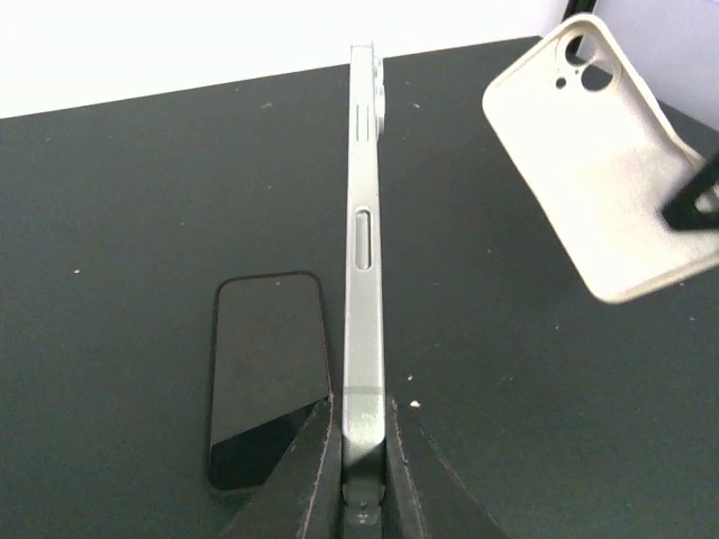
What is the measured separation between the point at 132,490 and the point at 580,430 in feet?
0.837

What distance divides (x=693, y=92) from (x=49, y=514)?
801 mm

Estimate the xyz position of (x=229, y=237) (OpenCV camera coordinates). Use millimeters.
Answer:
(-108, -29, 363)

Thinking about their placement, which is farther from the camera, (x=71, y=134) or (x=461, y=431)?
(x=71, y=134)

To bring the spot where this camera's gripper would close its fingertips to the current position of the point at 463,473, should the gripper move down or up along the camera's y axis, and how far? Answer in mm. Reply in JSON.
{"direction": "down", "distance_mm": 78}

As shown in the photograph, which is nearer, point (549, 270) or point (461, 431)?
point (461, 431)

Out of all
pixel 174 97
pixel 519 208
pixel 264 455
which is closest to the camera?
pixel 264 455

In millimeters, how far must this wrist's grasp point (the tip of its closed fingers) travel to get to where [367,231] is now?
43

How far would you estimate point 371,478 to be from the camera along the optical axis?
0.210 ft

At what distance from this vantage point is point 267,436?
0.242 m

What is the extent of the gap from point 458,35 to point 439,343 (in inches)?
21.19

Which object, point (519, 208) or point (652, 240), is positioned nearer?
point (652, 240)

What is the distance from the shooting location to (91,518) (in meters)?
0.221

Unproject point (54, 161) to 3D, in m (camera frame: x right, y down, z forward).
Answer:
(-0.300, -0.109, 0.427)

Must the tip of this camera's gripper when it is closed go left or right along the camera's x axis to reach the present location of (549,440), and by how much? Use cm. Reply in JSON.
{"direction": "right", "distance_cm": 11.0}

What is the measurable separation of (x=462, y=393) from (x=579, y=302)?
126 mm

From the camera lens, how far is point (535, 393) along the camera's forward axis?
0.912 ft

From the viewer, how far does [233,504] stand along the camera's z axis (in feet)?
0.748

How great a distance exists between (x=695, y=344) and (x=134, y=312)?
39.7 centimetres

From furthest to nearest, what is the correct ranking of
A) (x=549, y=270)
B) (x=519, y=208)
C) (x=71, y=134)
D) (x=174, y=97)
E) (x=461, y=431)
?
(x=174, y=97) > (x=71, y=134) > (x=519, y=208) > (x=549, y=270) > (x=461, y=431)

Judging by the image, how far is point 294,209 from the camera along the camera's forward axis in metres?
0.391

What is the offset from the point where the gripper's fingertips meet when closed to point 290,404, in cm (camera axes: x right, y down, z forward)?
(-4.1, 4.4, 16.0)

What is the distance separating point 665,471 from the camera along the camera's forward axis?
0.813ft

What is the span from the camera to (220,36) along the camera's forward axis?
1.692ft

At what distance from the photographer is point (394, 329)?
307 millimetres

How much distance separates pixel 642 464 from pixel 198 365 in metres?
0.272

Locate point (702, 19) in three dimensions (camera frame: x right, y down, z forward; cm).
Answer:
(43.7, -32.3, 55.9)
